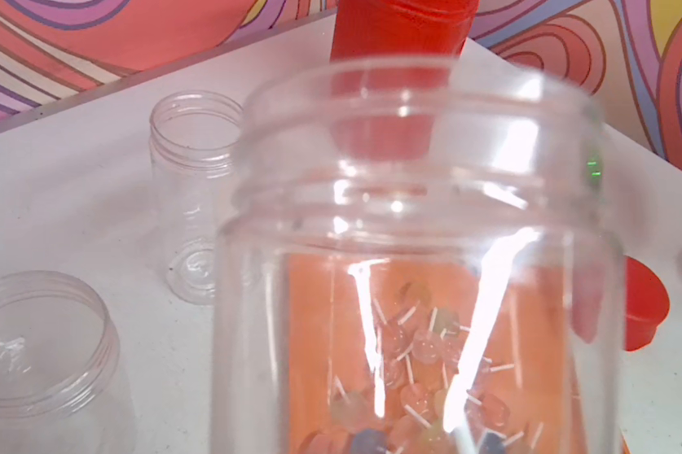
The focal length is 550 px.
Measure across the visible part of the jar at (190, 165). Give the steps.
Physical size ≈ 12.7 cm
Opposite edges: (177, 295), (198, 91)
Apparent size = √((198 − 177)² + (295 − 91)²) = 205 px
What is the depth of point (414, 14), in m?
0.391
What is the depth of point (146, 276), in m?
0.370
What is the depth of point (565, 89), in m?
0.663
